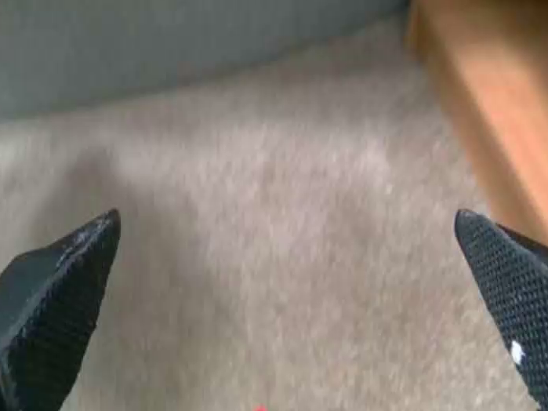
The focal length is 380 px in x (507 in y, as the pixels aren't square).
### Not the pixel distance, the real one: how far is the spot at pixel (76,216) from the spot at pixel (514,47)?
approx. 51.1 centimetres

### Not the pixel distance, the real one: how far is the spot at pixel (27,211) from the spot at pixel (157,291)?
approx. 17.7 centimetres

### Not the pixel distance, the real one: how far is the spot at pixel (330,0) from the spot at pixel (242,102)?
approx. 15.6 centimetres

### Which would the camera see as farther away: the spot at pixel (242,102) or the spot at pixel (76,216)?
the spot at pixel (242,102)

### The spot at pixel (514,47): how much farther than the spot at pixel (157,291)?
approx. 8.0 centimetres

